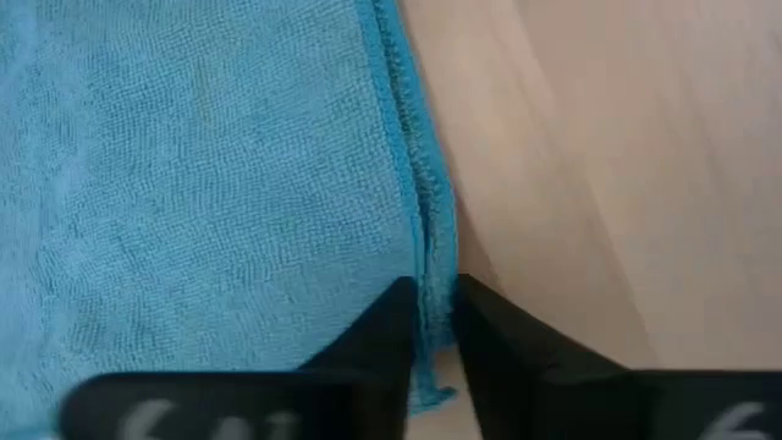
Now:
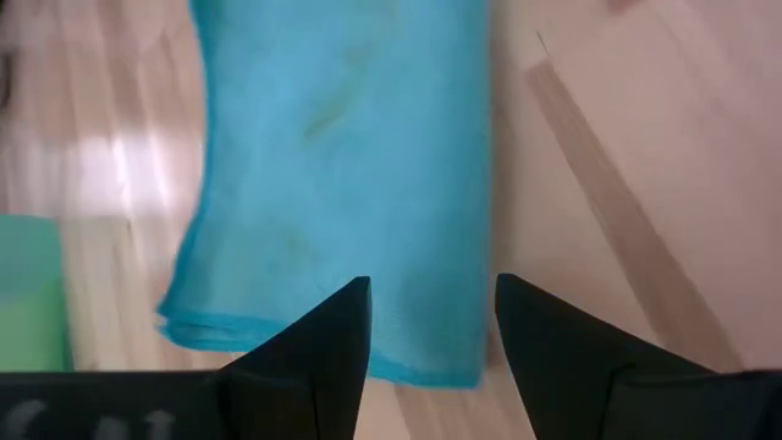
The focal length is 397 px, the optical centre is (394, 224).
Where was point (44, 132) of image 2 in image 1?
out of view
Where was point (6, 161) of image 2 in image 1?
out of view
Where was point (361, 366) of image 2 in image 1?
on the gripper
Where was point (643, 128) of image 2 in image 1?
[500, 54]
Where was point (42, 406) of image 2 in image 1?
on the gripper
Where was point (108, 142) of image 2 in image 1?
out of view
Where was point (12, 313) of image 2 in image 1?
out of view
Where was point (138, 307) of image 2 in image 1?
out of view
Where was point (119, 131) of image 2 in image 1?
out of view
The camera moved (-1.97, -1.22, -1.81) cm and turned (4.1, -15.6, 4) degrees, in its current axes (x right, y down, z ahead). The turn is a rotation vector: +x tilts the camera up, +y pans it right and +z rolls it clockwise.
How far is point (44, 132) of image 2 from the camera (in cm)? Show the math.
In image 1: out of view, so can't triangulate
Depth by eye ~ 39.3 cm
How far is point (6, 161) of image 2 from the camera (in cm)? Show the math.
In image 1: out of view, so can't triangulate
Depth by eye ~ 45.8 cm
